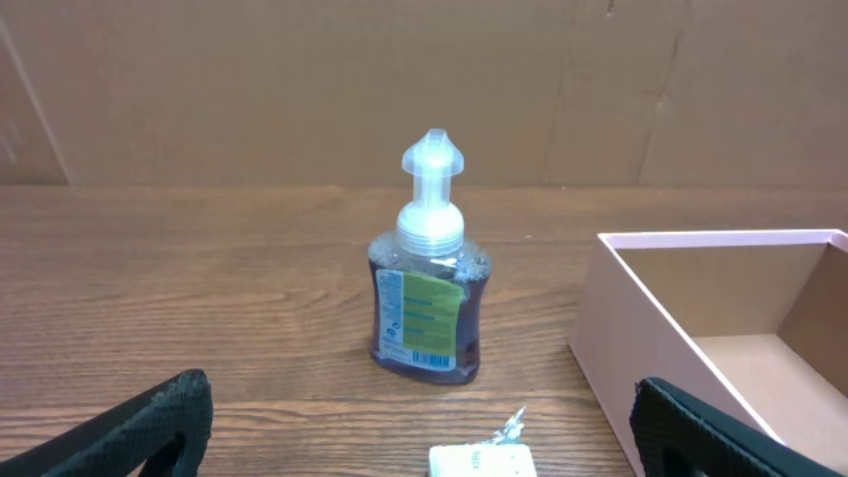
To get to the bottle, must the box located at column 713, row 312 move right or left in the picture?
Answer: left
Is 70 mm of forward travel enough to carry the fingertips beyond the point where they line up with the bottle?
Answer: no
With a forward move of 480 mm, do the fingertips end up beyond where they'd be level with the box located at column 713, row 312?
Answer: yes
